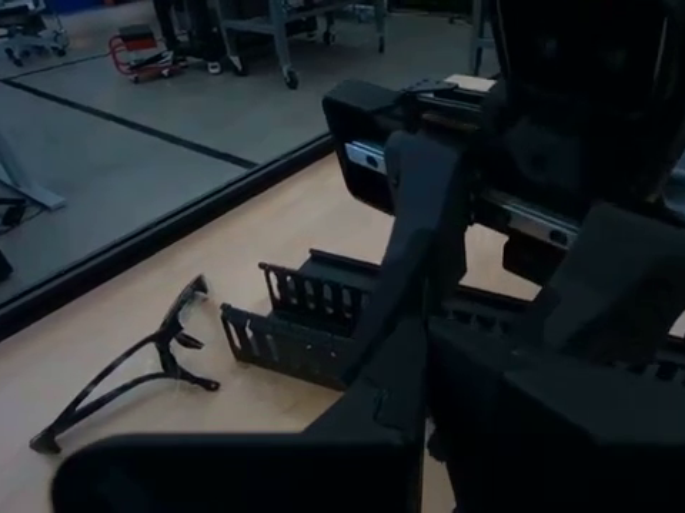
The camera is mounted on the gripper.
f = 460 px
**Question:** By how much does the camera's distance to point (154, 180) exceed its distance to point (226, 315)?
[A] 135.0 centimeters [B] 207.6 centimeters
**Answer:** B

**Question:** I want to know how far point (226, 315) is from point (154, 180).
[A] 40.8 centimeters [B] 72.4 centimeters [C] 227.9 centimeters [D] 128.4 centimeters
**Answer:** C

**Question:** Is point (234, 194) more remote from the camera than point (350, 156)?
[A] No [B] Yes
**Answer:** B

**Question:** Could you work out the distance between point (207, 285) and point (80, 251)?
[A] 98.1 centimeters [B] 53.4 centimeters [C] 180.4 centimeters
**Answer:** C

